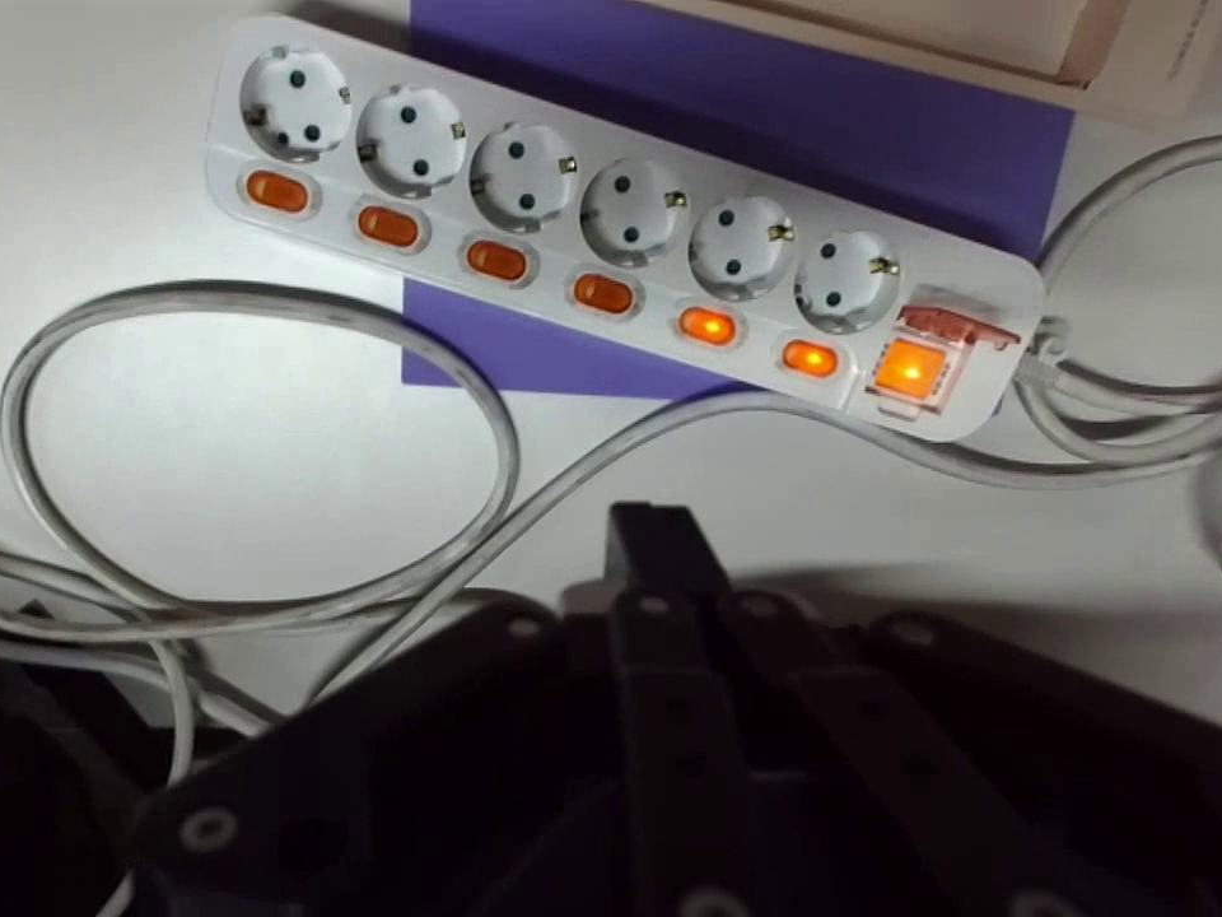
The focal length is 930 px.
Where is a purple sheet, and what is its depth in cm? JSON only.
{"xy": [932, 148], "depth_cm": 36.7}
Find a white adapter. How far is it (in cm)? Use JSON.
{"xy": [536, 208], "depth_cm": 35.5}
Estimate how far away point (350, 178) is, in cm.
33.6
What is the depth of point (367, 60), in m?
0.32
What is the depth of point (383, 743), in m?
0.10
